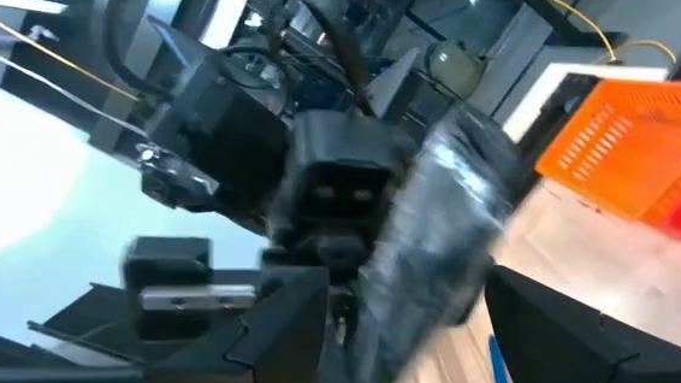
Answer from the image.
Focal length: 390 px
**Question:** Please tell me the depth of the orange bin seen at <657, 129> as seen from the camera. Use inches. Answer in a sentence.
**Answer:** The orange bin seen at <657, 129> sits 14.5 inches from the camera.

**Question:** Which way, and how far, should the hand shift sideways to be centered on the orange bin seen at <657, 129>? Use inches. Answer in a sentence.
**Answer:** The horizontal offset in the image from the tool tip to the orange bin seen at <657, 129> is 10.2 inches right.

